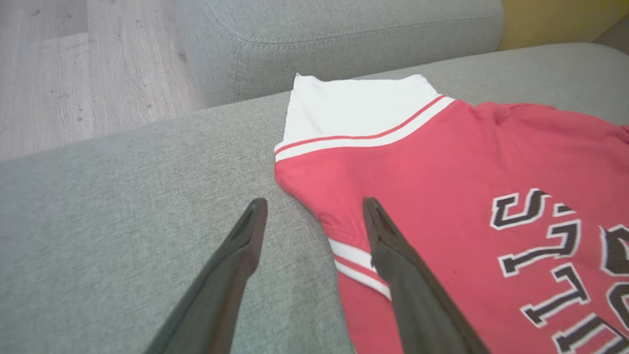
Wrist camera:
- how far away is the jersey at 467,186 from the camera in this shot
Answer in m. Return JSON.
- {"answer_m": 0.195}
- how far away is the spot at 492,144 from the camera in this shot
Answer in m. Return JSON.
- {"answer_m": 0.204}
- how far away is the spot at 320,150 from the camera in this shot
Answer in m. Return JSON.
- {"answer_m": 0.185}
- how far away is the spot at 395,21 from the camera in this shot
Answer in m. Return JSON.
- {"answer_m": 0.359}
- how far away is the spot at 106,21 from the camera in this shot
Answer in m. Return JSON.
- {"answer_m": 0.700}
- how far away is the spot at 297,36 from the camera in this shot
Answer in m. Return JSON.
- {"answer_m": 0.312}
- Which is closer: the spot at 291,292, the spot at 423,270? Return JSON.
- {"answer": "spot at 423,270"}
